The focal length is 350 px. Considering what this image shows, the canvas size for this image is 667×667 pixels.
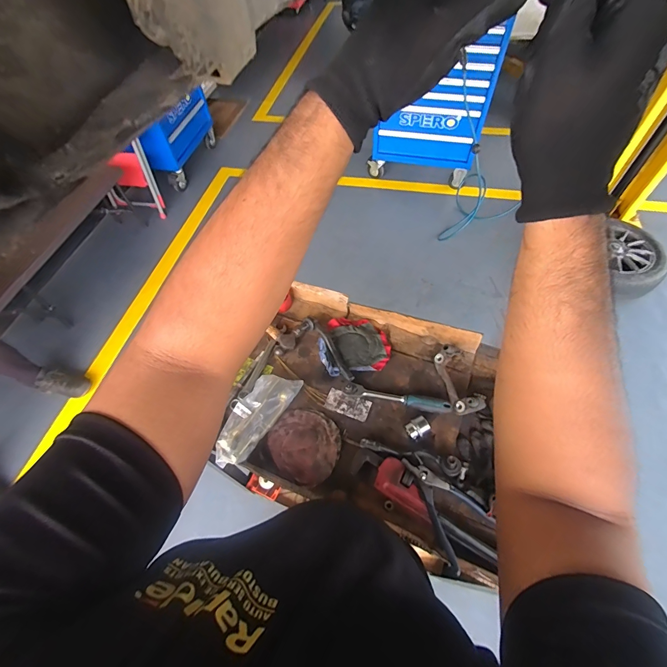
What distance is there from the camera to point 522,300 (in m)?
0.26

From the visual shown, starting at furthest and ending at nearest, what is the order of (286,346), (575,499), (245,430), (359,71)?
(286,346) → (245,430) → (575,499) → (359,71)

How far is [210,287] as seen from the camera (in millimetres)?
254

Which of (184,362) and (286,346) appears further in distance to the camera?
(286,346)

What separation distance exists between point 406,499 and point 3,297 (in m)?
2.04

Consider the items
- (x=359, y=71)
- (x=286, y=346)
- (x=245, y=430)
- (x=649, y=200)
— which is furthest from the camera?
(x=649, y=200)

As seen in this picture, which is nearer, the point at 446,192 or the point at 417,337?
the point at 417,337

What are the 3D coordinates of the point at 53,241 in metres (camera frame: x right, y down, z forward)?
(-1.380, -0.451, 1.710)

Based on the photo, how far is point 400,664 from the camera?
27.5cm

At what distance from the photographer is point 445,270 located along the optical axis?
1943mm

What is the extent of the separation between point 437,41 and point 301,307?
77.2cm

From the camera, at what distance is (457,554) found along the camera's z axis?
0.59m

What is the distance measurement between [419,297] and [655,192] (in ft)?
5.20

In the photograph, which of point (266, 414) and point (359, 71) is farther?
point (266, 414)

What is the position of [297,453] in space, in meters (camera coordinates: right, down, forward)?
(-0.076, 0.255, 0.738)

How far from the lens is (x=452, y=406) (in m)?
0.76

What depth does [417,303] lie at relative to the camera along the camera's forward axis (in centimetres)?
196.5

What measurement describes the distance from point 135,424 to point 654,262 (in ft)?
8.37

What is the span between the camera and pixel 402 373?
2.747 ft

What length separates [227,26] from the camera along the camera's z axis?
0.10 m

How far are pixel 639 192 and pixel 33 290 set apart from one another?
12.515 ft

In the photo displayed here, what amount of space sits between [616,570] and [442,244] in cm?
207.6

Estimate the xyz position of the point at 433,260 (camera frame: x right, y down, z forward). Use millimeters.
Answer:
(590, -432, 2042)
